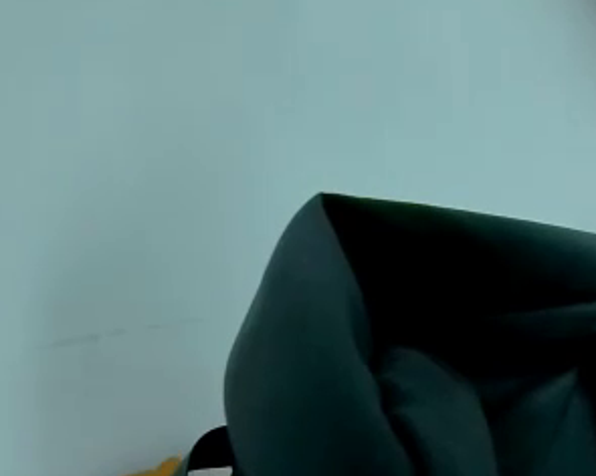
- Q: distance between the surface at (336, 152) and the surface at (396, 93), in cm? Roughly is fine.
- 17 centimetres
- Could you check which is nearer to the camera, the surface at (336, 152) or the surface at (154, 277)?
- the surface at (154, 277)
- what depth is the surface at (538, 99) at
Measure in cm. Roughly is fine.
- 71 centimetres
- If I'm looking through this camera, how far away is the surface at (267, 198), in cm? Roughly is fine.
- 44 centimetres
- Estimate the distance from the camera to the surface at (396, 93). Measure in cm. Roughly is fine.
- 52 centimetres
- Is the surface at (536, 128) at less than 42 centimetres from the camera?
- no
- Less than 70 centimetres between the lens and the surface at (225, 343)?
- yes
